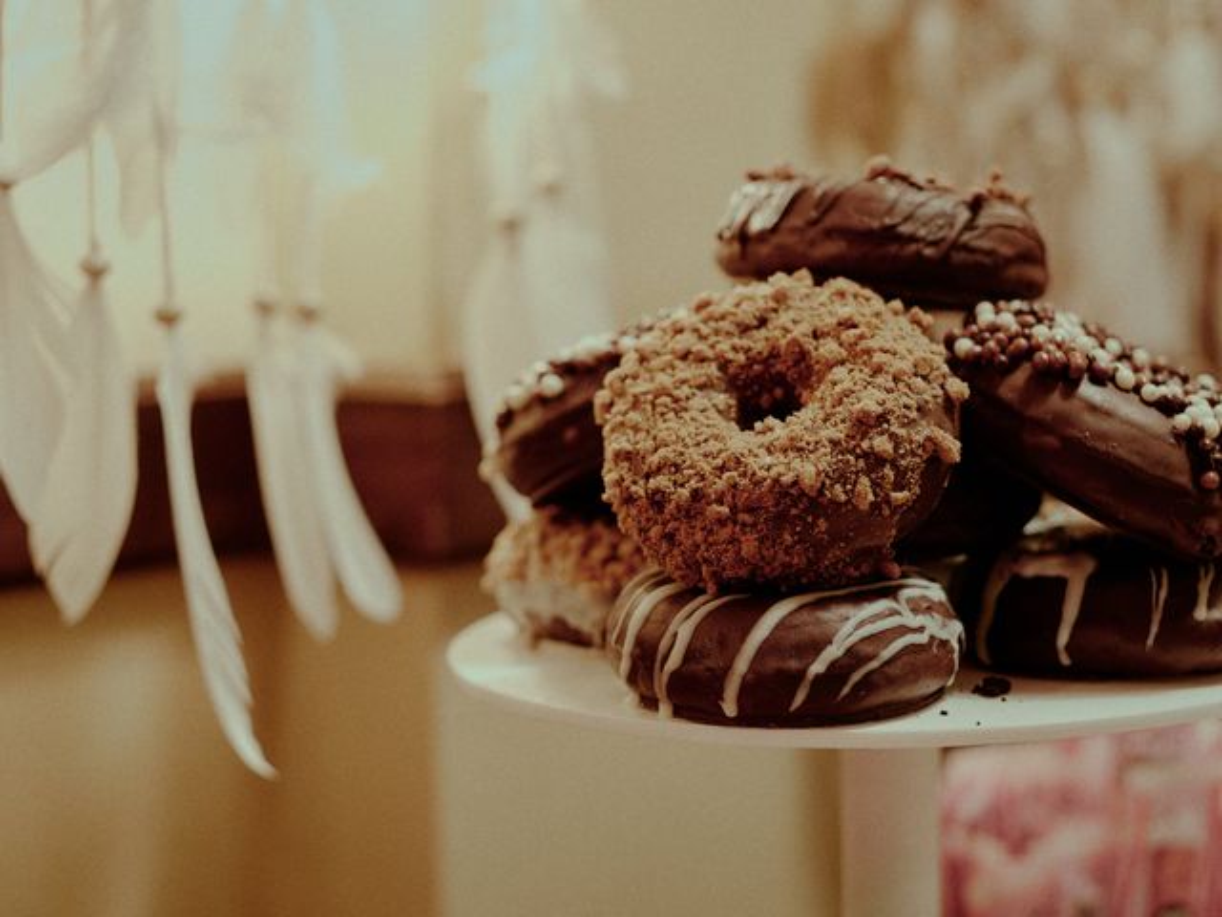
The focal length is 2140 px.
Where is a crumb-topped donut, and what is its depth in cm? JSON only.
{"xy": [779, 436], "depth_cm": 52.3}
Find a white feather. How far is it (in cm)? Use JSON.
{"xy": [203, 566], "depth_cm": 61.3}
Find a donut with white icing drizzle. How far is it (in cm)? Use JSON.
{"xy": [785, 650], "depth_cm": 50.9}
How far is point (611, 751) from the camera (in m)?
0.836
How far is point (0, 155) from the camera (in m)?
0.588
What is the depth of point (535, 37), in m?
0.761
